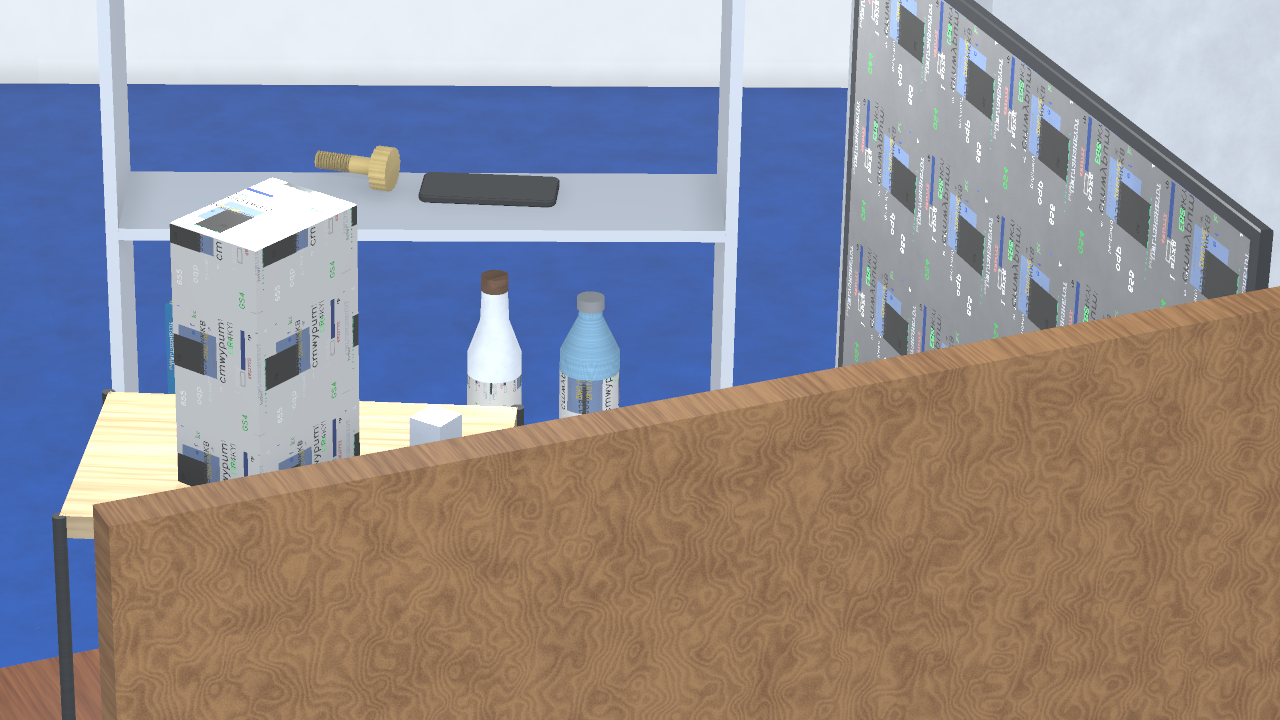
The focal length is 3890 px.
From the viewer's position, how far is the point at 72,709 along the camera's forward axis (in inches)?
89.60

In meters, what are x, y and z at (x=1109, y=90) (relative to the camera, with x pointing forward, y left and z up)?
(3.964, -0.478, 0.275)

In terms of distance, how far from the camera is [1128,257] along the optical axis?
220.3 centimetres

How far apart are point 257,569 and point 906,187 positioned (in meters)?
1.03

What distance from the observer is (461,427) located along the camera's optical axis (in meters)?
2.31

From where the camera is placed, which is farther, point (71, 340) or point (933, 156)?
point (71, 340)

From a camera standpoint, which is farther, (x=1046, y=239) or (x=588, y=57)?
(x=588, y=57)

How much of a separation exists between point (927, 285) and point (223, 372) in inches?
19.72

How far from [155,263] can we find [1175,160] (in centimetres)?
286.4

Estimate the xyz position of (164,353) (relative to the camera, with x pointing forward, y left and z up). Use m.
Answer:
(4.619, 0.564, 0.008)

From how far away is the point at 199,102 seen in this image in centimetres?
536.7

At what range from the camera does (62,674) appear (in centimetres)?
226.5

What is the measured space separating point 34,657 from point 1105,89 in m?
1.23

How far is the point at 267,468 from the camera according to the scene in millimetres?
2226

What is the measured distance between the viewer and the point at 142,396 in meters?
2.37

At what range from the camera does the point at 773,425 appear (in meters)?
1.61

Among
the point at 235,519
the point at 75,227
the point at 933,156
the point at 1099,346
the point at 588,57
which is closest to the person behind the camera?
the point at 235,519

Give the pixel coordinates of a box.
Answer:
[265,333]
